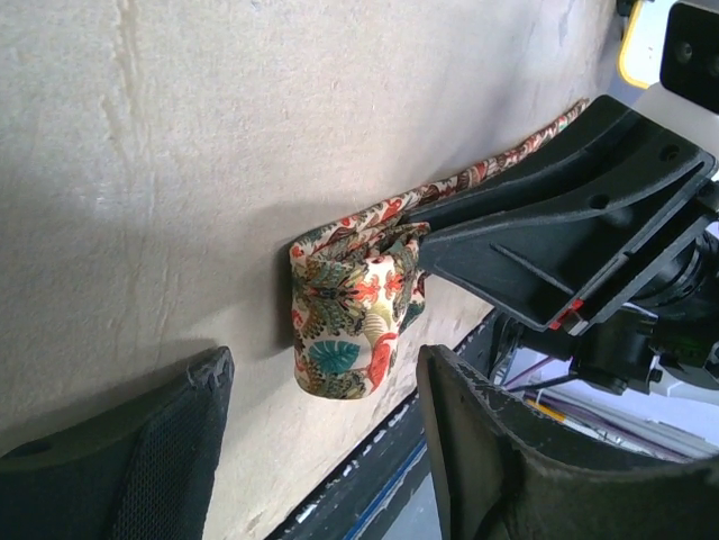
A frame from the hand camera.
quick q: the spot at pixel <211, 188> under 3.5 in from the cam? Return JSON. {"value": false}
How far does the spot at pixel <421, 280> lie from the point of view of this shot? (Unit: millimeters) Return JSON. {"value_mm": 202}
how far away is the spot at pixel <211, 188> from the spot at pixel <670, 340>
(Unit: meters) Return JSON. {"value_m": 0.303}
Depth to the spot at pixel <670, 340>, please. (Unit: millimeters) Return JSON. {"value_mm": 304}
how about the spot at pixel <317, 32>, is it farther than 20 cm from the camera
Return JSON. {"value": false}
